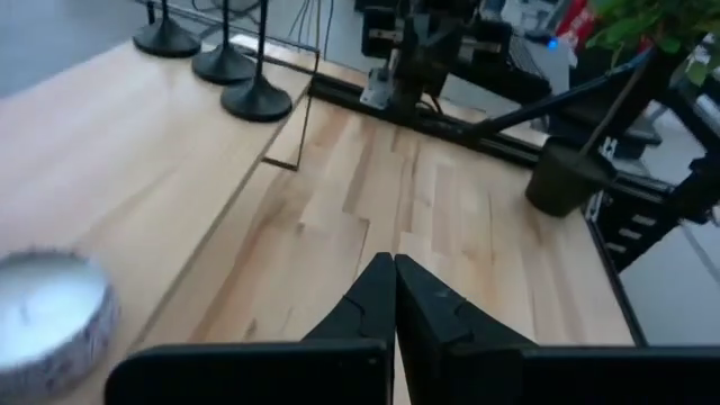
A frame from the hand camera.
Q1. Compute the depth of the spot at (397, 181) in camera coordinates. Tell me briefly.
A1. 59.1 centimeters, roughly.

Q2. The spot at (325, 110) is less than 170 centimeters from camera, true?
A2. Yes.

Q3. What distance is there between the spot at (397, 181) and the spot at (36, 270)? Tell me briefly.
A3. Close to 47.4 centimeters.

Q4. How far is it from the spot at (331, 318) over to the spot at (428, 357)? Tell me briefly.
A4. Looks like 2.0 centimeters.

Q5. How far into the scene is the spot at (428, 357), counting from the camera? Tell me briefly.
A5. The spot at (428, 357) sits about 7.0 centimeters away.

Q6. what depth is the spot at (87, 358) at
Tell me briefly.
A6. Roughly 16.6 centimeters.

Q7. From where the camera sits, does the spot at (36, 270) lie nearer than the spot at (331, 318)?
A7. No.

